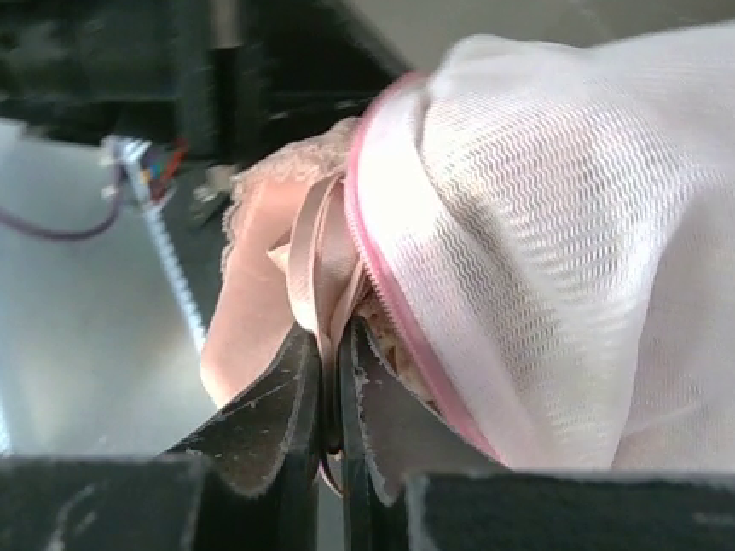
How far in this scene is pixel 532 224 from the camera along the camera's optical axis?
132mm

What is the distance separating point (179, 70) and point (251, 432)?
14.5 centimetres

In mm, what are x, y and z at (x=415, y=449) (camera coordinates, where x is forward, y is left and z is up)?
(79, -6, -20)

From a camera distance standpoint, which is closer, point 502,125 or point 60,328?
point 502,125

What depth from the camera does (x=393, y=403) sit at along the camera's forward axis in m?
0.095

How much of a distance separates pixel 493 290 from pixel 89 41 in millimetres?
146

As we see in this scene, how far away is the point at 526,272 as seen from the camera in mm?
133

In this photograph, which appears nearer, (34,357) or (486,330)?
(486,330)

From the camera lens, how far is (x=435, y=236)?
0.419 feet

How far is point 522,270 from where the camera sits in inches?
5.25

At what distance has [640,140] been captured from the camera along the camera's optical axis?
0.135 meters

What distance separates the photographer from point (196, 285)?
0.511 m

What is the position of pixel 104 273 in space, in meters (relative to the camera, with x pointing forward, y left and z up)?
(0.596, 0.236, 0.002)

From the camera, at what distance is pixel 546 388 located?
13.8 centimetres

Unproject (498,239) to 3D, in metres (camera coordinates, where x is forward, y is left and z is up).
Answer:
(0.132, -0.026, 0.007)

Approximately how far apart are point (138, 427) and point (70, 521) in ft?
1.869

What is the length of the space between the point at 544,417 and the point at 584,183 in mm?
48

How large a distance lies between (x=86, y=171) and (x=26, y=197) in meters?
0.125

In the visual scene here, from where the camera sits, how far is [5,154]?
0.727 metres

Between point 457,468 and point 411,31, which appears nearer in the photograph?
point 457,468

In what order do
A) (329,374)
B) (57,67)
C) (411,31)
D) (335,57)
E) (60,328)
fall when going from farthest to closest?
1. (60,328)
2. (411,31)
3. (335,57)
4. (57,67)
5. (329,374)

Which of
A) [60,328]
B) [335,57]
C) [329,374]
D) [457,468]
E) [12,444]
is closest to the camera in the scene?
[457,468]

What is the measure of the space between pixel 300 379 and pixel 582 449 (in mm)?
71
